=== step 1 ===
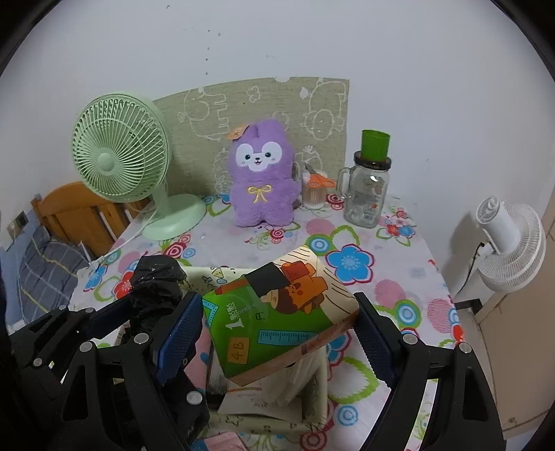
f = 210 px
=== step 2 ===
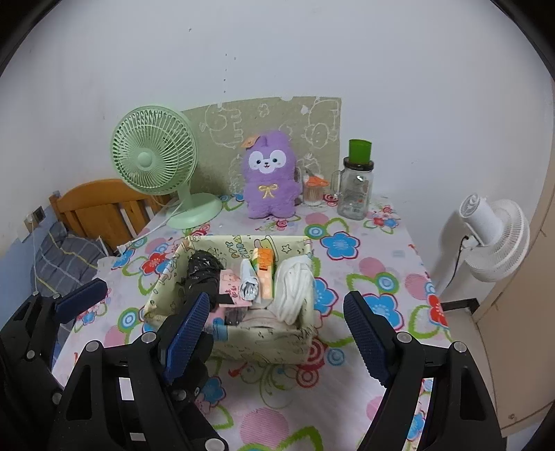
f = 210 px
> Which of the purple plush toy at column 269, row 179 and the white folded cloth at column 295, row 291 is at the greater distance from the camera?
The purple plush toy, I'd say.
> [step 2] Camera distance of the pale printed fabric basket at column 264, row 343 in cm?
It's about 19.8 cm away.
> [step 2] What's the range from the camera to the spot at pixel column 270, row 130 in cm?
Somewhere near 52.5 cm.
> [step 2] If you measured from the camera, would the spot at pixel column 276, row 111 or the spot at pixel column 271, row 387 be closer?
The spot at pixel column 271, row 387, it seems.
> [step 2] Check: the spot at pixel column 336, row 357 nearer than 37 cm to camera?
Yes.
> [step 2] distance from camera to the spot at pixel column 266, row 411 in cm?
Maybe 19.6 cm.
